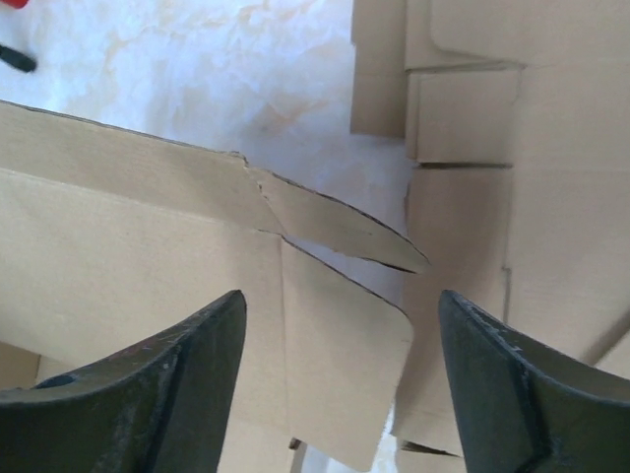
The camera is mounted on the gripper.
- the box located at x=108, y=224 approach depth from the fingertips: 45 millimeters
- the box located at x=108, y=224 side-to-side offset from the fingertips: left: 104 millimeters
